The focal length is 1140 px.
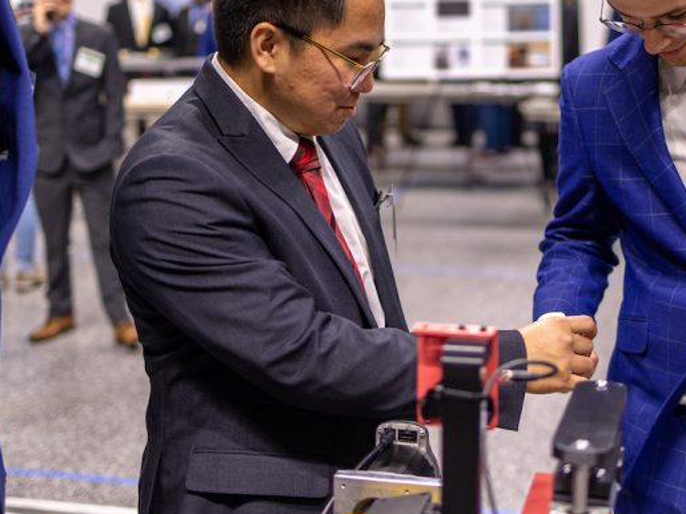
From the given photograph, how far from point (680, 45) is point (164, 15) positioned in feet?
26.2

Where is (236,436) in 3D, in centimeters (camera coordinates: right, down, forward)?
(-13, 23, 146)

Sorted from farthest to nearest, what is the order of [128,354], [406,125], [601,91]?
[406,125]
[128,354]
[601,91]

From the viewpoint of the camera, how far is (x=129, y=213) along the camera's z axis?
1.43m

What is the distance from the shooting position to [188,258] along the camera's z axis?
138cm

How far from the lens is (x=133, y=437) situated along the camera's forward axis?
154 inches

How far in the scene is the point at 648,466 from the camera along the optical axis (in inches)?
60.0

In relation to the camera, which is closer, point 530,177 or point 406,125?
point 530,177

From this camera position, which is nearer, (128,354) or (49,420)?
(49,420)

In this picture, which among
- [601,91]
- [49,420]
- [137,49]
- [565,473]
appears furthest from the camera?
[137,49]

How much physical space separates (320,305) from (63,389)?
3.19m

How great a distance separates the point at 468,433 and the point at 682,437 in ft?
2.24

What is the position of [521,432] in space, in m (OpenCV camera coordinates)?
(0.59, 0.57, 3.75)

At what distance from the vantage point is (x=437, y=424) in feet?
3.50

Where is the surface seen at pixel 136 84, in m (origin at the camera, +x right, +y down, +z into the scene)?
(-1.23, -1.03, 6.83)

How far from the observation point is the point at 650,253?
1.52 metres

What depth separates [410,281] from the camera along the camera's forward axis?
229 inches

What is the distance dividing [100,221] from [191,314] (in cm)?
386

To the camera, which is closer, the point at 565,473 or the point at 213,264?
the point at 565,473

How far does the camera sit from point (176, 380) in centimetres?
149

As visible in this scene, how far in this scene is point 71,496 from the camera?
346 centimetres

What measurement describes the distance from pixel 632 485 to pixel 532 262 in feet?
15.3

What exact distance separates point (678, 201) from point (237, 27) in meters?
0.63
